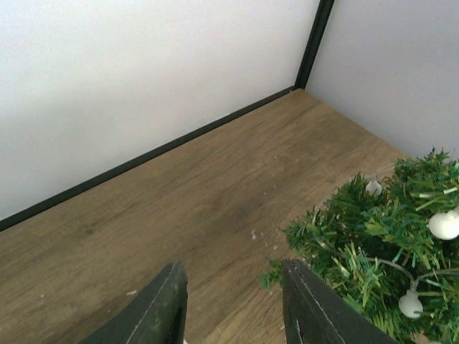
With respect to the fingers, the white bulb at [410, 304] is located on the right.
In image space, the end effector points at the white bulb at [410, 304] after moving down.
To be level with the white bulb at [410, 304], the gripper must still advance 0.068 metres.
